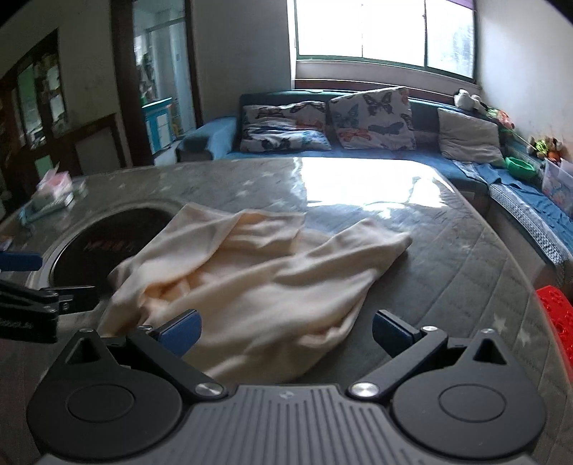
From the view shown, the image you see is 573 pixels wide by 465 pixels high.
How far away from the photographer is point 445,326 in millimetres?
203

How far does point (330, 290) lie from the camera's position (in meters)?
0.225

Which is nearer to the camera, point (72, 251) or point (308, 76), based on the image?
point (72, 251)

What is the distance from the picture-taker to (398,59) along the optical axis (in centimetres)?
202.1

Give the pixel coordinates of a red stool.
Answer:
[556, 322]

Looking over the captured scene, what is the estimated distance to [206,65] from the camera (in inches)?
67.11

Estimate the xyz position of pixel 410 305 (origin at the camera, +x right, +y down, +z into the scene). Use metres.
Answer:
(0.115, 0.050, 0.227)

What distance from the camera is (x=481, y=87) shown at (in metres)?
1.844

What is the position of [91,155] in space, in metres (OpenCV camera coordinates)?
(-2.084, -1.022, 2.129)

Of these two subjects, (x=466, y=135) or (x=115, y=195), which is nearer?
(x=115, y=195)

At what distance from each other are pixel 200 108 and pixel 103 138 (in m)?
1.149

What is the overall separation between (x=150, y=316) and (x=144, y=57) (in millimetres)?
4468

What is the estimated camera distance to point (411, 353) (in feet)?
0.233

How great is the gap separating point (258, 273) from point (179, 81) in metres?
4.783

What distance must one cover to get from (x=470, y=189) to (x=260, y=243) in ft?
5.103

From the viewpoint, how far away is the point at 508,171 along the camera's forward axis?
135.0 centimetres

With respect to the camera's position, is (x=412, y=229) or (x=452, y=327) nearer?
(x=452, y=327)

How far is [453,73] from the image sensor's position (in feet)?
6.358
